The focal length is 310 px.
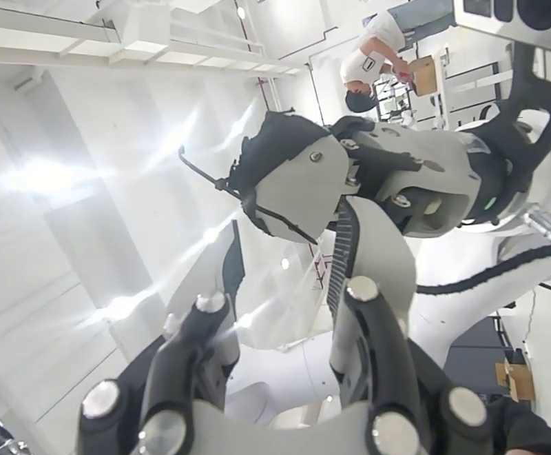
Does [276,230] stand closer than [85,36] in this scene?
Yes

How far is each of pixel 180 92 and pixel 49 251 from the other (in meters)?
3.427

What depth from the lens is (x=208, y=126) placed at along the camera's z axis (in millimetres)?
6021

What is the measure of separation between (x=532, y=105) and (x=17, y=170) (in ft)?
18.293

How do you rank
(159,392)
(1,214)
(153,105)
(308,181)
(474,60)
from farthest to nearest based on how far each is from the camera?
(153,105), (1,214), (474,60), (308,181), (159,392)

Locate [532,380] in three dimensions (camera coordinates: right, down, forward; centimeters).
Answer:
(304.9, 181.0, 359.7)

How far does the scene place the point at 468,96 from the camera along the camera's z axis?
2.560 meters

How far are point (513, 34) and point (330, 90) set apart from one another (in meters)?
6.930

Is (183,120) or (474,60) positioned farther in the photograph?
(183,120)

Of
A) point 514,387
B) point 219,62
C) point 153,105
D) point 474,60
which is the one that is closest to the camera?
point 474,60

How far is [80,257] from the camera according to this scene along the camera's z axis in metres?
4.603

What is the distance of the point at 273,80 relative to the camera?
22.383ft

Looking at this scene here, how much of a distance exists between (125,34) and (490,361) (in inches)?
284.89

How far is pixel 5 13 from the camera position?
3.648 meters

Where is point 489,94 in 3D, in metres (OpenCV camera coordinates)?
(1.884, -1.176, 2.598)

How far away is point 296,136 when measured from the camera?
12.1cm

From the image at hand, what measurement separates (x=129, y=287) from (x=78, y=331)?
0.884 m

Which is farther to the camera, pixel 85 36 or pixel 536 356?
pixel 85 36

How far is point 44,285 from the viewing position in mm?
4501

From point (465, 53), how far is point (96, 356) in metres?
6.421

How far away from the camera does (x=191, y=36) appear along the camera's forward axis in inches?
225.57

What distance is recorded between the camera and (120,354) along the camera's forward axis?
5.008m

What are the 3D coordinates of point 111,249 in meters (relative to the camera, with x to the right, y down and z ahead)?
(-2.528, 0.325, 4.823)
